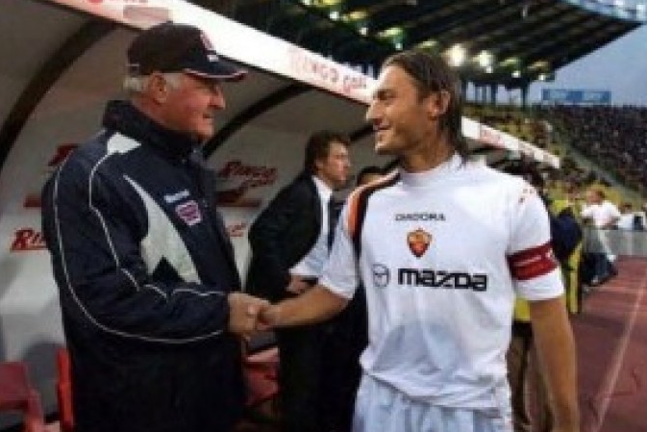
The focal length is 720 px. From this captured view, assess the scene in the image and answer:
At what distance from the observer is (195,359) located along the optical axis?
6.31 ft

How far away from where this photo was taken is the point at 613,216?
14.3m

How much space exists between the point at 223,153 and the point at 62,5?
3.18 metres

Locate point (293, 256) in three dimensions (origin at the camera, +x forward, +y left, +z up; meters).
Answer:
(4.22, 0.18, -0.24)

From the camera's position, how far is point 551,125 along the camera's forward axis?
163ft

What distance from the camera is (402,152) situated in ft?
7.27

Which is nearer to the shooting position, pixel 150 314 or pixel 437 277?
pixel 150 314

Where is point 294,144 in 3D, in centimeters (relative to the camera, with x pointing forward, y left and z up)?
(682, 28, 68)

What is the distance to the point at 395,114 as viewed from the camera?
7.20ft

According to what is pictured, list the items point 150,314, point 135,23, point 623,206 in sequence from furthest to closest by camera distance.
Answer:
point 623,206, point 135,23, point 150,314

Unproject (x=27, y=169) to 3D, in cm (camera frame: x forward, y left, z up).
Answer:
(413, 172, 27)

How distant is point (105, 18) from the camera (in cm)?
295

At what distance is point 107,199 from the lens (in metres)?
1.84

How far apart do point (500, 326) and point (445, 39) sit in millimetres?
39124

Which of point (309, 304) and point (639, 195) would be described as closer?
point (309, 304)

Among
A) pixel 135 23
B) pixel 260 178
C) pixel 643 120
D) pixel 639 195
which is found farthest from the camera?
pixel 643 120

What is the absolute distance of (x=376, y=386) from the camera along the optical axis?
7.40 ft

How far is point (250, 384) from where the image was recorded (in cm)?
502

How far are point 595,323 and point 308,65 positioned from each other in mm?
8208

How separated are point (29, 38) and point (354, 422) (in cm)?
242

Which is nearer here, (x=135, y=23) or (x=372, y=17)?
(x=135, y=23)

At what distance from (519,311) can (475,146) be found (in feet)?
20.0

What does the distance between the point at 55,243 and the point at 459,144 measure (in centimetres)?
125
